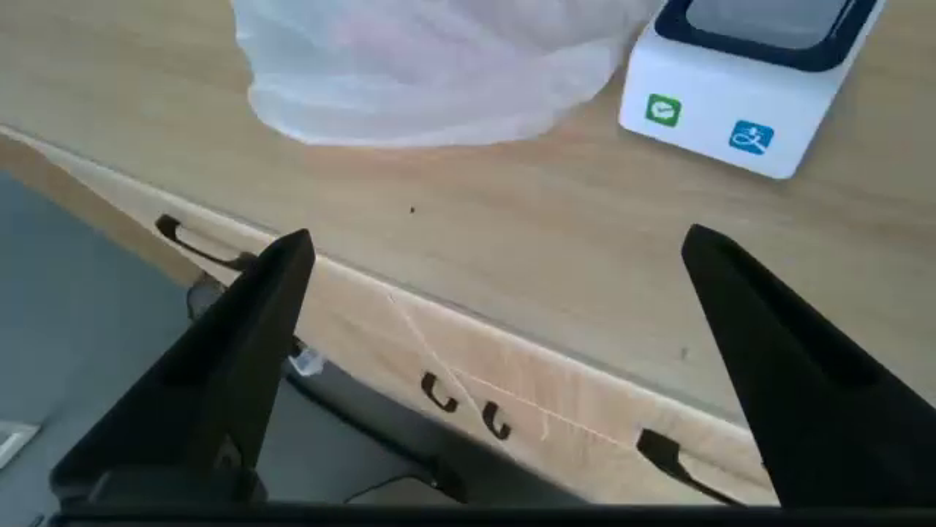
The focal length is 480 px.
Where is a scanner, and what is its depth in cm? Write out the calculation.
Location: (746, 73)
Endpoints: (646, 29), (836, 92)
Size in pixels = √((836 − 646)² + (92 − 29)²) = 200 px
Physical size ≈ 9.1 cm
Distance = focal length × physical size / size in pixels = 480 × 9.1 / 200 = 21.8 cm
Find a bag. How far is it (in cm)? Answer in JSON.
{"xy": [424, 73], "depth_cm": 25.9}
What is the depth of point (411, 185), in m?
0.302
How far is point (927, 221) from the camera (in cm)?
23.0
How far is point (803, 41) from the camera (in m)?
0.221
